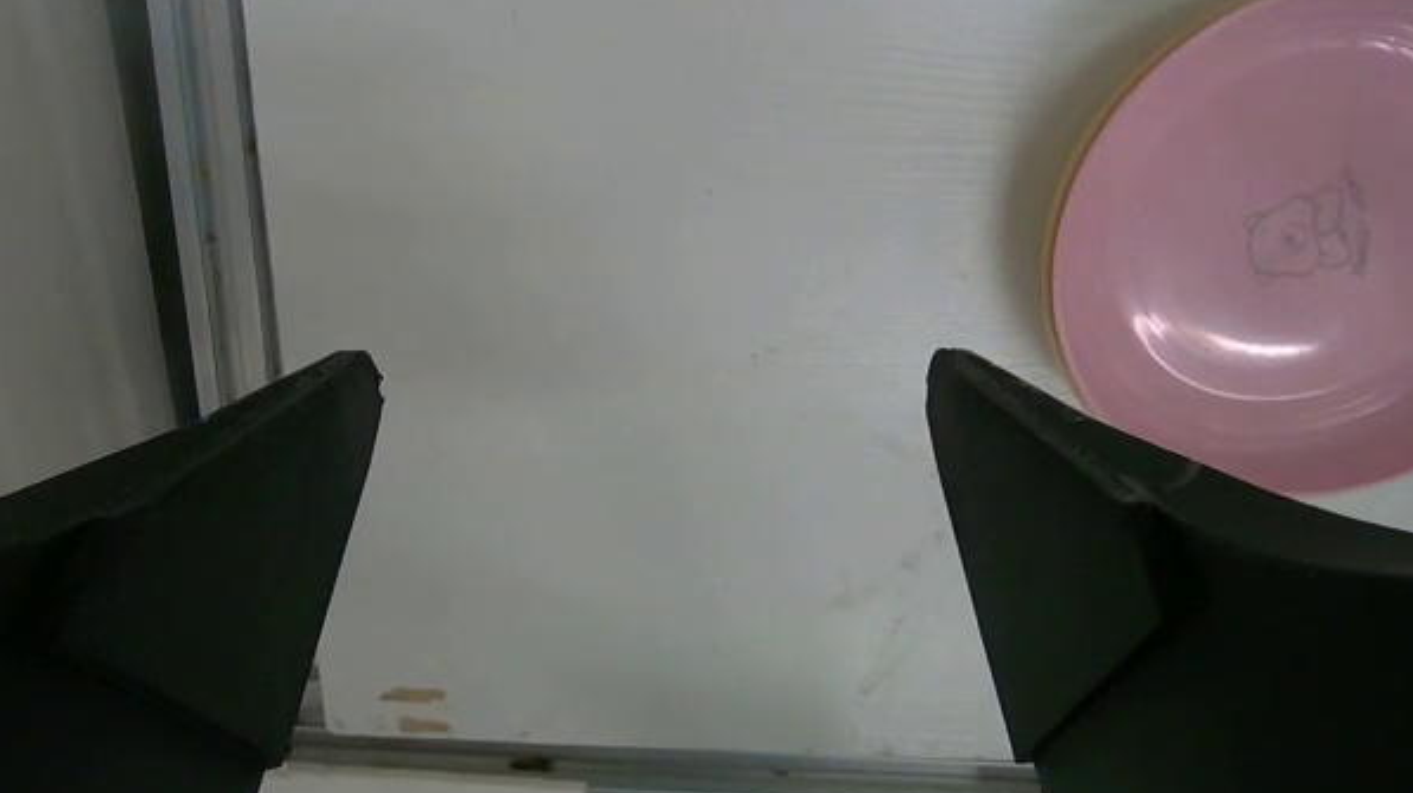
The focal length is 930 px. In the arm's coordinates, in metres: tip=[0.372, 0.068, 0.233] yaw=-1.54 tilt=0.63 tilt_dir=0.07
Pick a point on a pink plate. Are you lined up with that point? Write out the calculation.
Pink plate: at (1239, 273)
Where the gripper would land if lowered straight down: (682, 165)
Gap right in the picture ≈ 0.210 m
Gap up in the picture ≈ -0.038 m
Picture right, in the arm's axes = (cos(yaw), sin(yaw)) = (cos(-1.54), sin(-1.54)) = (0.031, -1.000)
Picture up, in the arm's axes = (-sin(yaw), cos(yaw)) = (1.000, 0.031)
Move = gap right * picture right + gap up * picture up = 0.210 * (0.031, -1.000) + (-0.038) * (1.000, 0.031) = (-0.031, -0.211) m
Goal = tip + move = (0.372, 0.068) + (-0.031, -0.211) = (0.341, -0.143) m
Length of the move = sqrt((-0.031)^2 + (-0.211)^2) = 0.213 m
Lined up (within 0.02 m)? 0.213 >= 0.02, so no
